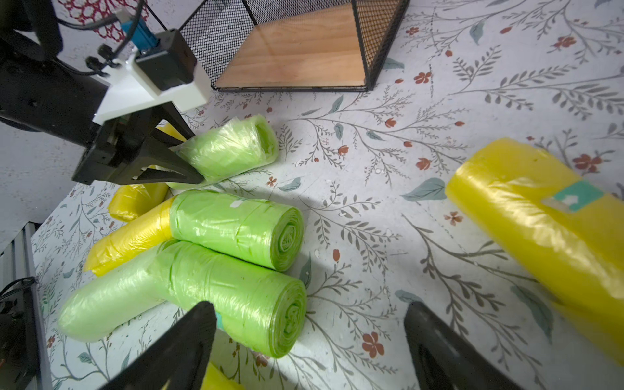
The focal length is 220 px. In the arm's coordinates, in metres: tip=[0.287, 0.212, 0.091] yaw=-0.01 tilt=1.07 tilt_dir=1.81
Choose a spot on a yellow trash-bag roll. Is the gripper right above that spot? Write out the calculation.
Yellow trash-bag roll: at (544, 214)
Where the gripper would land: (355, 324)
Offset right in the image ≈ 0.110 m
Offset up in the image ≈ 0.042 m
Image right, in the arm's axes = (cos(yaw), sin(yaw)) = (cos(-0.01), sin(-0.01)) = (1.000, -0.010)
Image up, in the arm's axes = (-sin(yaw), cos(yaw)) = (0.010, 1.000)
Move = offset right · image right + offset up · image up = 0.110 · (1.000, -0.010) + 0.042 · (0.010, 1.000) = (0.110, 0.041) m
Target = tip + move = (0.287, 0.212) + (0.110, 0.041) = (0.397, 0.253) m
Distance to move = √(0.110² + 0.041²) = 0.117 m
Lined up (within 0.02 m)? 0.117 ≥ 0.02, so no
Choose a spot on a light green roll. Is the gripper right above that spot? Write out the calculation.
Light green roll: at (178, 272)
Where the gripper would land: (355, 324)
Offset right in the image ≈ -0.132 m
Offset up in the image ≈ 0.033 m
Image right, in the arm's axes = (cos(yaw), sin(yaw)) = (cos(-0.01), sin(-0.01)) = (1.000, -0.010)
Image up, in the arm's axes = (-sin(yaw), cos(yaw)) = (0.010, 1.000)
Move = offset right · image right + offset up · image up = -0.132 · (1.000, -0.010) + 0.033 · (0.010, 1.000) = (-0.132, 0.034) m
Target = tip + move = (0.287, 0.212) + (-0.132, 0.034) = (0.155, 0.246) m
Distance to move = √((-0.132)² + 0.034²) = 0.136 m
Lined up (within 0.02 m)? 0.136 ≥ 0.02, so no
